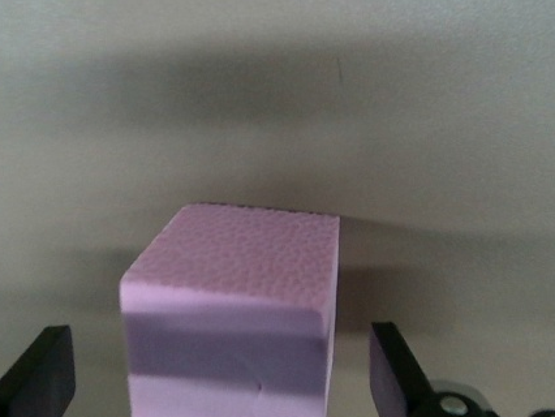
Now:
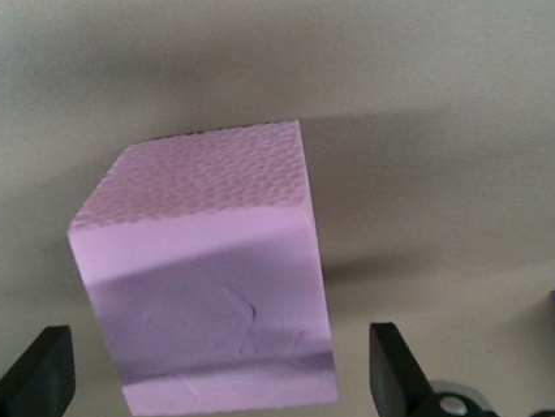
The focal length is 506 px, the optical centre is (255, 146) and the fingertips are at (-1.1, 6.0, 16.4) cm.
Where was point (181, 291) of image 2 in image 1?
[202, 354]
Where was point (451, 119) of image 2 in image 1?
[481, 247]
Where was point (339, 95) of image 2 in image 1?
[381, 204]
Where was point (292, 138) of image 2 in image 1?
[329, 236]
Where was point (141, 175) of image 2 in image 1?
[190, 240]
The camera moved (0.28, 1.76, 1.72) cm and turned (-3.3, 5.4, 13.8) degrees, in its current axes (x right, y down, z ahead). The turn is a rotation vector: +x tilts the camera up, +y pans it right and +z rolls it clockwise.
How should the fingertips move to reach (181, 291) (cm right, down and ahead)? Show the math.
Same point in image 1: (202, 354)
Lens distortion: small
Without the rotation = (202, 354) rotated by (3.3, -5.4, -13.8) degrees = (203, 335)
Disparity in y = 335 - 291 = 44 px
Pixels from centre = 335 - 146 = 189 px
Depth = (focal length · move down - pixels from centre · move ahead) / disparity = (506 · 1.76 - 189 · 1.72) / 44 = (890.56 - 325.08) / 44 = 565.48 / 44 = 12.9 cm
Right of the camera = (x - centre x) · depth / focal length = (181 - 255) · 12.9 / 506 = -1.9 cm
Down from the camera = (y - centre y) · depth / focal length = (291 - 146) · 12.9 / 506 = 3.7 cm
From the fingertips = (right, down, depth) - fingertips = (-1.9, 3.7, 12.9) - (-1.1, 6.0, 16.4) = (-0.8, -2.3, -3.5) cm
Between the fingers? no
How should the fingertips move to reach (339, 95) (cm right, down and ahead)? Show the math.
Same point in image 1: (381, 204)
Lens distortion: small
Without the rotation = (381, 204) rotated by (3.3, -5.4, -13.8) degrees = (338, 149)
Disparity in y = 149 - 95 = 54 px
Pixels from centre = 149 - 146 = 3 px
Depth = (focal length · move down - pixels from centre · move ahead) / disparity = (506 · 1.76 - 3 · 1.72) / 54 = (890.56 - 5.16) / 54 = 885.4 / 54 = 16.4 cm
Right of the camera = (x - centre x) · depth / focal length = (339 - 255) · 16.4 / 506 = 2.7 cm
Down from the camera = (y - centre y) · depth / focal length = (95 - 146) · 16.4 / 506 = -1.7 cm
From the fingertips = (right, down, depth) - fingertips = (2.7, -1.7, 16.4) - (-1.1, 6.0, 16.4) = (3.8, -7.7, 0.0) cm
Between the fingers? no
